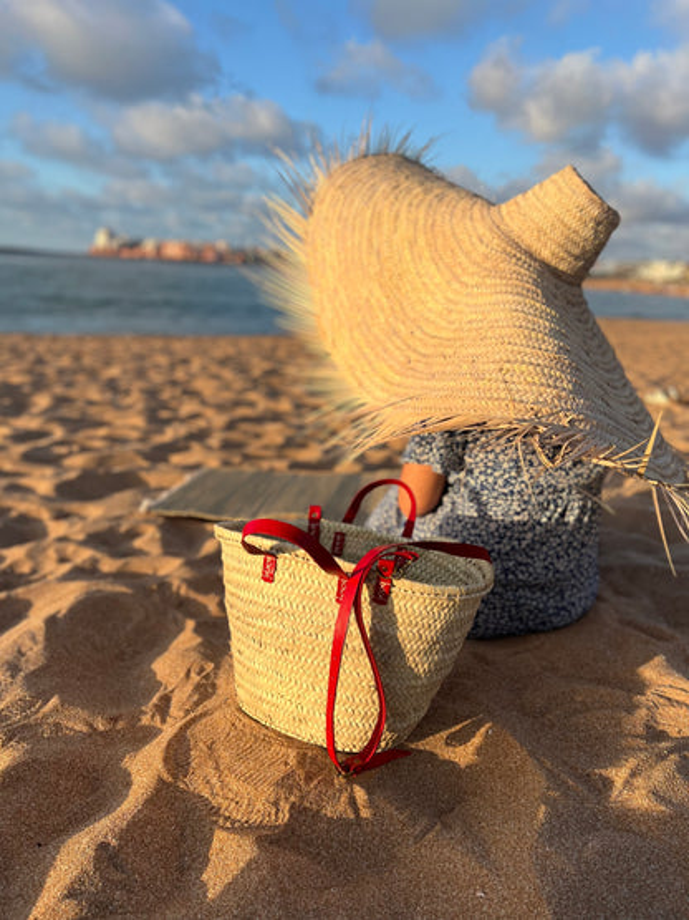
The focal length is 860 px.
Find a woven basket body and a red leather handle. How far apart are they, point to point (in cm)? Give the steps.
Woven basket body: pixel (308, 624), depth ≈ 127.5 cm
Red leather handle: pixel (375, 486), depth ≈ 144.1 cm
Gap in the image plane ≈ 22.4 cm
Depth gap = 144.1 − 127.5 = 16.6 cm
Distance = √(gap in the image plane² + depth gap²) = √(22.4² + 16.6²) = 27.9 cm
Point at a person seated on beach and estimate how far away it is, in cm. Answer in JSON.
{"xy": [505, 522], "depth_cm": 155.7}
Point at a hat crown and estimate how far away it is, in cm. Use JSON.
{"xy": [560, 222], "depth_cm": 153.6}
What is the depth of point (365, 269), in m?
1.825
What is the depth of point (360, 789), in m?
1.263
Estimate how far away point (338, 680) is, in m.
1.276
